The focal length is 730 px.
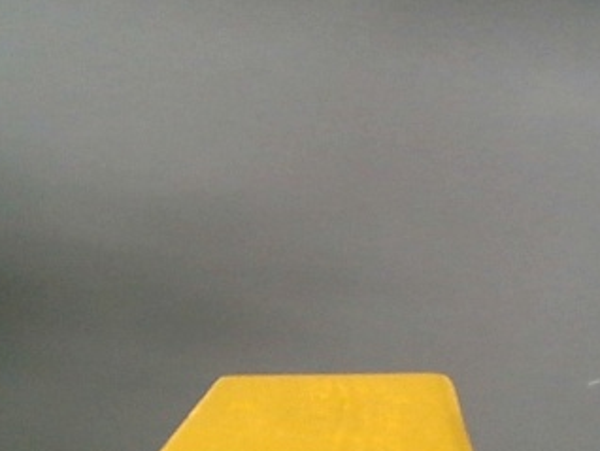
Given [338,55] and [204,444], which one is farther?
[338,55]

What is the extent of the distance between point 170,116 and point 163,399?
0.763 feet

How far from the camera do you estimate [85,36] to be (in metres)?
0.55

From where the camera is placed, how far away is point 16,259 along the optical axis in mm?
603

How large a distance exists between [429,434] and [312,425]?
0.02 meters

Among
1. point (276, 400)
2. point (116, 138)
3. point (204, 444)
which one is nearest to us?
point (204, 444)

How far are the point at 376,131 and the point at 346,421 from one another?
0.43 meters

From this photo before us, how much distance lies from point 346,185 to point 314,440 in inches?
17.31

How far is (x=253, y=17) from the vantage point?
53.3cm

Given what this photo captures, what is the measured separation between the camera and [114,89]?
1.836 ft

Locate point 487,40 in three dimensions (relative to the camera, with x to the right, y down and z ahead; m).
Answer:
(0.133, -0.131, 0.511)

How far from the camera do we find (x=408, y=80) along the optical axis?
0.53 m

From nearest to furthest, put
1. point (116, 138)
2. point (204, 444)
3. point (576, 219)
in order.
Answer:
1. point (204, 444)
2. point (576, 219)
3. point (116, 138)

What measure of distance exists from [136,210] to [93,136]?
0.06 m

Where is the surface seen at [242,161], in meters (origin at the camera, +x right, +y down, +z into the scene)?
(-0.042, -0.048, 0.557)

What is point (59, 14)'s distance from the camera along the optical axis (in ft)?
1.82

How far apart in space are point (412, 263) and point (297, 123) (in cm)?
13.6

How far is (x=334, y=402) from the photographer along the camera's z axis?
0.442 ft

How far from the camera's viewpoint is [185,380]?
60.6 cm

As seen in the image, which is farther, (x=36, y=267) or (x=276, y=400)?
(x=36, y=267)

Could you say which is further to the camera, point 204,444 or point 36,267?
point 36,267

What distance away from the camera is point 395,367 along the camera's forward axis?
576 millimetres

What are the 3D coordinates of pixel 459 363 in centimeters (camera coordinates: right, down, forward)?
(12.7, 10.9, 56.7)
